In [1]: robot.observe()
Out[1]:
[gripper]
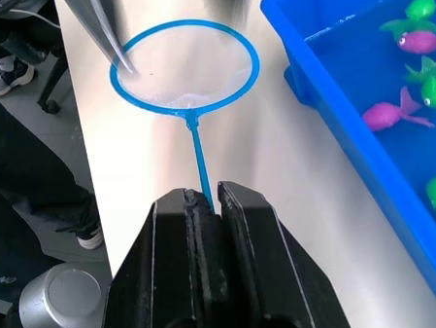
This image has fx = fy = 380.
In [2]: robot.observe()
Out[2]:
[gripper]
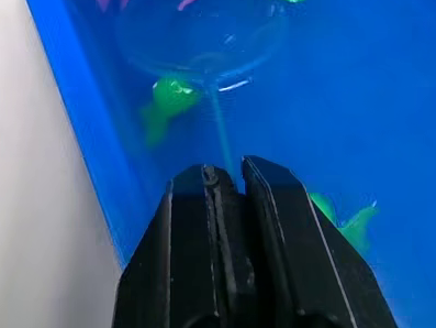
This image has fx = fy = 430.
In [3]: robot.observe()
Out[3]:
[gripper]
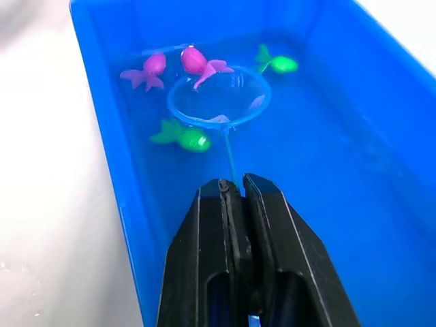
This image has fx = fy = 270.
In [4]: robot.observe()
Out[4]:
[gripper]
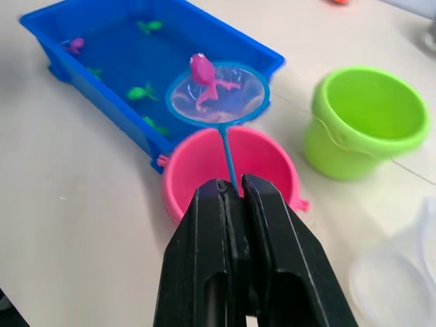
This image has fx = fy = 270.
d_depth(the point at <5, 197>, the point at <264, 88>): 9.1 cm
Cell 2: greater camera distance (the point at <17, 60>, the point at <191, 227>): the point at <17, 60>
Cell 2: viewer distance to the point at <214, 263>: 6.2 cm
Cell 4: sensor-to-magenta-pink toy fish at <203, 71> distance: 19.7 cm
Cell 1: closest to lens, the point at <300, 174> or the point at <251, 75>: the point at <251, 75>
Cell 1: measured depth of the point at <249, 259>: 6.4 cm
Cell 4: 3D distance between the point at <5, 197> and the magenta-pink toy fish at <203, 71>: 25.8 cm
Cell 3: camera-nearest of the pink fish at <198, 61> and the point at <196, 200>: the point at <196, 200>
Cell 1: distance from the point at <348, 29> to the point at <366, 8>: 1.8 cm
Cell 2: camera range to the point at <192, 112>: 17.4 cm
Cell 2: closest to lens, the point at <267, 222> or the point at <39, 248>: the point at <267, 222>
